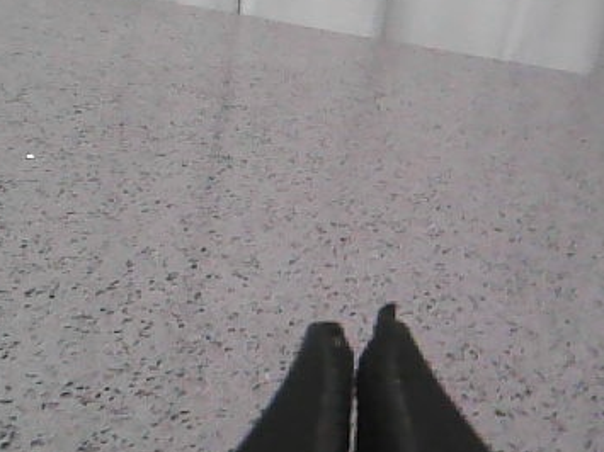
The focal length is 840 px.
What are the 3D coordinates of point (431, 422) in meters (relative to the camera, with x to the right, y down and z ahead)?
(0.013, 0.020, 0.088)

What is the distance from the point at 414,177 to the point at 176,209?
118 millimetres

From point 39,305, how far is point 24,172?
3.58 inches

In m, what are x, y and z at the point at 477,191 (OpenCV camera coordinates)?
(0.082, -0.016, 0.389)

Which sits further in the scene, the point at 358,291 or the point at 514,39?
the point at 514,39

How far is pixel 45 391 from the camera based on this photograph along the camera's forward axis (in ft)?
0.785

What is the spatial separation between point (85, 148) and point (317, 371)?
0.294m

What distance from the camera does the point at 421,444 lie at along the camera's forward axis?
0.084 meters

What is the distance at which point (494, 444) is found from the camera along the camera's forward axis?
0.243m

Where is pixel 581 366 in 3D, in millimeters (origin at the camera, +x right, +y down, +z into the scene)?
(93, 47, 281)

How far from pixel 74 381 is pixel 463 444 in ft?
0.589

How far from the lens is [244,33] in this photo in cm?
54.9

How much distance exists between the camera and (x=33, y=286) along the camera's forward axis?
11.00 inches

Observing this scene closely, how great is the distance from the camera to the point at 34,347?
25.4cm

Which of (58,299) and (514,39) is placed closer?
(58,299)

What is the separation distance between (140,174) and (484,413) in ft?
0.581

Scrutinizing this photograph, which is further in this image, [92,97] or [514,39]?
[514,39]

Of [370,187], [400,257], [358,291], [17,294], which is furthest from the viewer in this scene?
[370,187]

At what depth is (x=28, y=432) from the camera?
0.226 meters

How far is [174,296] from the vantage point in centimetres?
28.5

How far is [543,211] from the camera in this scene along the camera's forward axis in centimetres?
38.1

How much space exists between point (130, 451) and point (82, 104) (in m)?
0.229

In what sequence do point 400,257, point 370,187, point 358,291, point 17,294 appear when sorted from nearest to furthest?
point 17,294 < point 358,291 < point 400,257 < point 370,187
